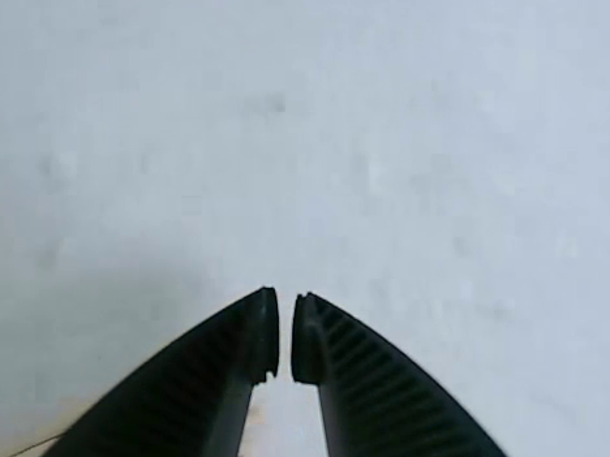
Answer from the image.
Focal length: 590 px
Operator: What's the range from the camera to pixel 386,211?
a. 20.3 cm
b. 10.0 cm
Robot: a
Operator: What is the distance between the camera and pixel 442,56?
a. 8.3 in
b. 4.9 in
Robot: a
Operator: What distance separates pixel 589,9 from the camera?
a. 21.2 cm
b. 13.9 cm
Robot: a
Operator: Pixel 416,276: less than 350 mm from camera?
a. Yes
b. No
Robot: a
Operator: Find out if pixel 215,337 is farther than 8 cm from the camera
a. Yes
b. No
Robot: a
